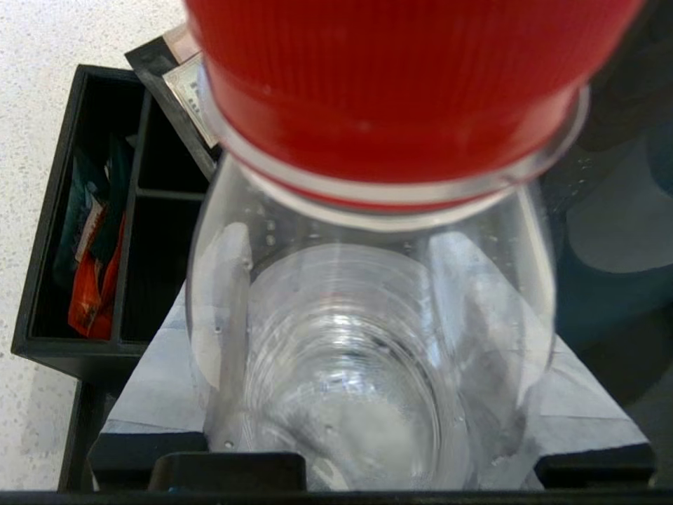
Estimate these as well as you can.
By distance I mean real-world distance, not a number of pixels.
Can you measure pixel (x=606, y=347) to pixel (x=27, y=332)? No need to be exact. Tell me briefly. 31 cm or so.
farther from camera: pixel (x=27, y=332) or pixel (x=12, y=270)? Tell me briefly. Farther: pixel (x=12, y=270)
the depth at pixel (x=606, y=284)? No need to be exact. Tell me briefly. Maybe 21 cm.
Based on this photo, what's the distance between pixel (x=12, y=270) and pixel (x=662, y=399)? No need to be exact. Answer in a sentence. It comes to 42 cm.
